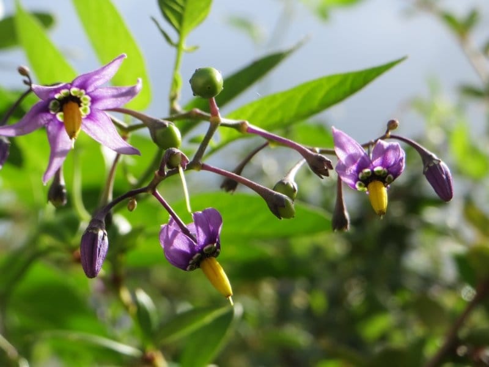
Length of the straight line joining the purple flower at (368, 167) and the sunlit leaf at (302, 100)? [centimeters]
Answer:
2.5 centimeters.
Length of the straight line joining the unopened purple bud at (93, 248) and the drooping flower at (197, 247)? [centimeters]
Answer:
1.3 centimeters.
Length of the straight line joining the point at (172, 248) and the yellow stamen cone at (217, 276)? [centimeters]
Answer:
0.7 centimeters.
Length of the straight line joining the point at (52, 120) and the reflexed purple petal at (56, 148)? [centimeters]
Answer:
0.4 centimeters.
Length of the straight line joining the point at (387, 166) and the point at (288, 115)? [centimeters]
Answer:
2.7 centimeters.
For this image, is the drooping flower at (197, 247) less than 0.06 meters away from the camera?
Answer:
No.
